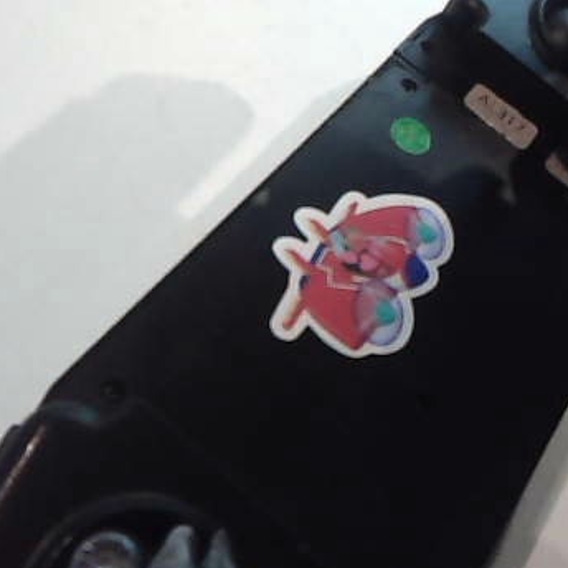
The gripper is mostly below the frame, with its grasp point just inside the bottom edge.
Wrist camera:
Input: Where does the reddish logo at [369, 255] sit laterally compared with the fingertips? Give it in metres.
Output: right: 0.029 metres
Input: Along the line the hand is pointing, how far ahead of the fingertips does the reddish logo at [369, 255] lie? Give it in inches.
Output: 3.0 inches
